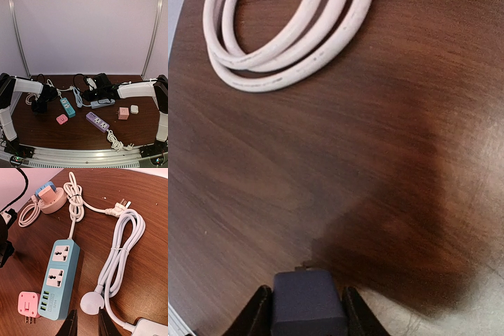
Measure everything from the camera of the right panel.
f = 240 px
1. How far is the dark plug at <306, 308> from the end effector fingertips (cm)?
1.7 centimetres.
